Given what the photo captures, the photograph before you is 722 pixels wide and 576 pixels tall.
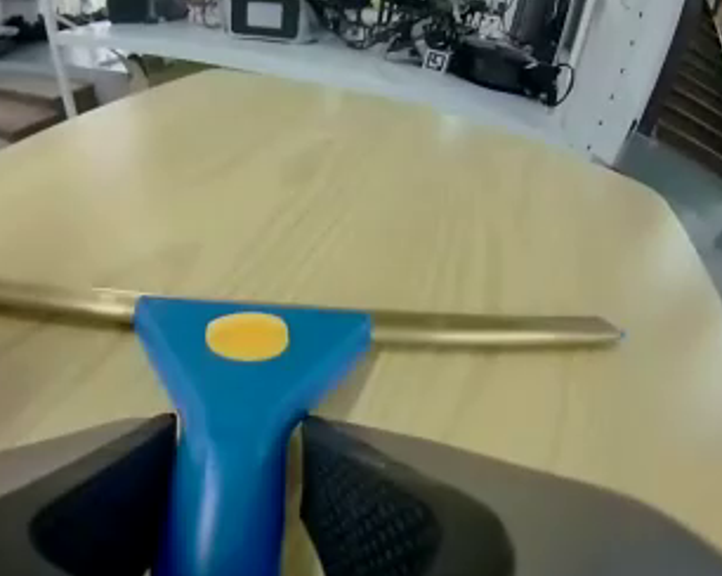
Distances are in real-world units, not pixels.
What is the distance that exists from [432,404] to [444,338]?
34 mm

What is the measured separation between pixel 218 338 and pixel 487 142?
15.23 inches

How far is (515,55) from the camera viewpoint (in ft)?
3.205

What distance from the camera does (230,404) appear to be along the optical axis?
3.80 inches

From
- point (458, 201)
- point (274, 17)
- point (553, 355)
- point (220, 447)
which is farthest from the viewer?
point (274, 17)

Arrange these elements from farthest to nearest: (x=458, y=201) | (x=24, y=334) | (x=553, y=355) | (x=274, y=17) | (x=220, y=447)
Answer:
(x=274, y=17)
(x=458, y=201)
(x=553, y=355)
(x=24, y=334)
(x=220, y=447)

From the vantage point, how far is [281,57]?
0.916m

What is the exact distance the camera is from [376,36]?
3.641 ft

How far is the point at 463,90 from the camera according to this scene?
94.6 centimetres

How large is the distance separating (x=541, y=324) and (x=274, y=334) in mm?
152

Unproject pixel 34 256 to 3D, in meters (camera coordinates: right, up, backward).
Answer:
(-0.190, 0.015, -0.151)

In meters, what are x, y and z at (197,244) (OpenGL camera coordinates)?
(-0.094, 0.025, -0.191)

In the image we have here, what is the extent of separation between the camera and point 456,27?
3.290 feet

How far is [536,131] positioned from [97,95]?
259.9 centimetres

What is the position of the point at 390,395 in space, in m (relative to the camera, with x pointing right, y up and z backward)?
(0.013, -0.045, -0.154)

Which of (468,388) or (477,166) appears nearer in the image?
(468,388)

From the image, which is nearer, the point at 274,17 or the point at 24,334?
the point at 24,334

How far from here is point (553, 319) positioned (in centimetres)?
20.6

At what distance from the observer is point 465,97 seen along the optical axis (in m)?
0.907

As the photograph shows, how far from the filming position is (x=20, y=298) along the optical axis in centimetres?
12.5

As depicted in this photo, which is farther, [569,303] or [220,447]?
[569,303]

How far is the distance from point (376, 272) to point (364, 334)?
0.250 ft

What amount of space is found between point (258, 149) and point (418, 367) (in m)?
0.226
